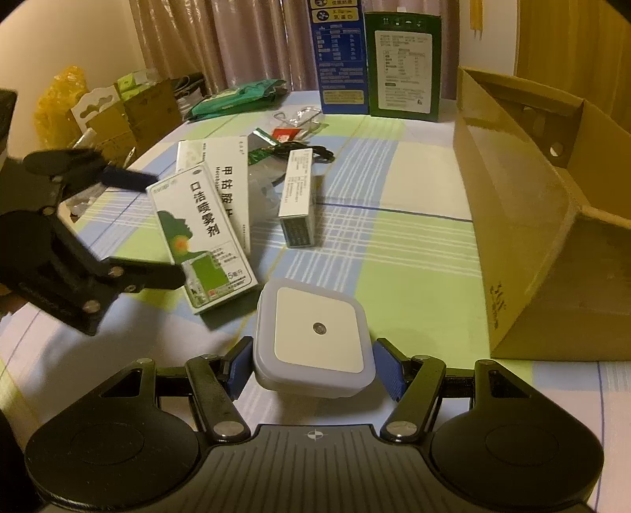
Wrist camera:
Q: quick q: point (95, 310) under 0.053 m from the cam? Yes or no?
A: no
Q: Is the separation between point (299, 31) and the camera under 3 m? Yes or no?
A: yes
Q: What distance is there between point (95, 310) and point (142, 266), in m?
A: 0.040 m
Q: Out of point (264, 193) and point (546, 180), which is closer in?
A: point (546, 180)
Q: i need the depth for point (142, 266)
I need it in m.
A: 0.148 m
